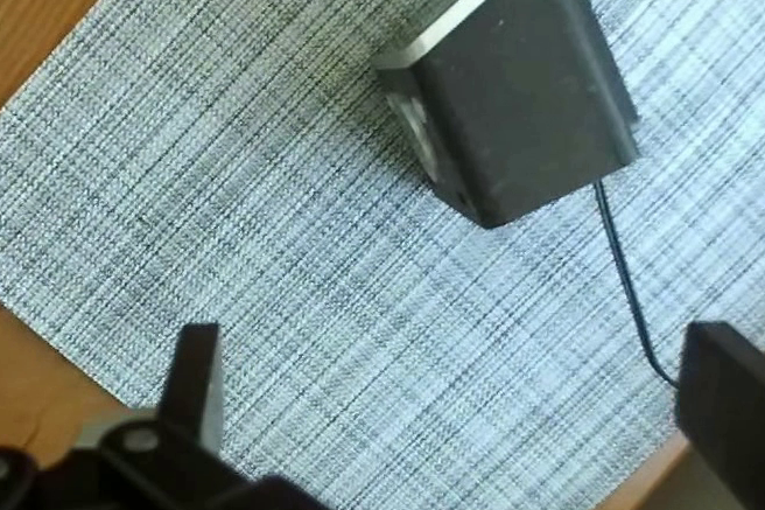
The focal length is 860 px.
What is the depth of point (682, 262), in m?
0.385
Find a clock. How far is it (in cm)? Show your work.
Location: (523, 91)
Endpoints: (411, 139), (606, 38)
Apparent span = sqrt((606 - 411)**2 + (139 - 38)**2) = 220 px
Physical span ~ 7.2 cm
Distance = focal length * physical span / apparent span = 860 * 7.2 / 220 = 28.1 cm
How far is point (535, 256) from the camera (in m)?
0.383
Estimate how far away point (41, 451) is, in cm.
40.0
